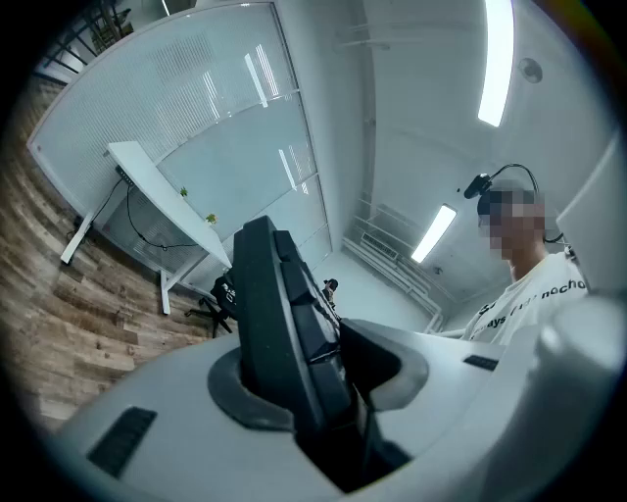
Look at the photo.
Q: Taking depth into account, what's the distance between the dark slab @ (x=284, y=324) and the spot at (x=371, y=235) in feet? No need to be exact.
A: approx. 11 ft
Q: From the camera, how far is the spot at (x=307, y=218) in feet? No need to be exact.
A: approx. 8 ft
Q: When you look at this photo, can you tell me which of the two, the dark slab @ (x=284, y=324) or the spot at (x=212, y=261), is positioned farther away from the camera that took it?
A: the spot at (x=212, y=261)
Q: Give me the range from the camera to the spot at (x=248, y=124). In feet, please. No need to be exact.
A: approx. 3 ft
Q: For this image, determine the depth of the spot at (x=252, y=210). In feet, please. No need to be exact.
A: approx. 5 ft
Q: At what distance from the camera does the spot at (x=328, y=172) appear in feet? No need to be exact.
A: approx. 7 ft
